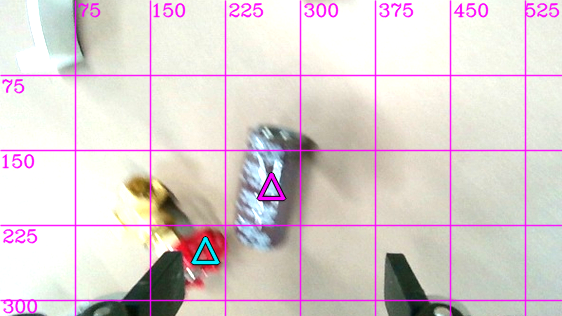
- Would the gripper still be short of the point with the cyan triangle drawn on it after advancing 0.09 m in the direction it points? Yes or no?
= No.
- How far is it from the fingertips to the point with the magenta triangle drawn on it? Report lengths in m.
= 0.043
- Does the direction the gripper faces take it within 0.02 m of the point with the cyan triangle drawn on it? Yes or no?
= No.
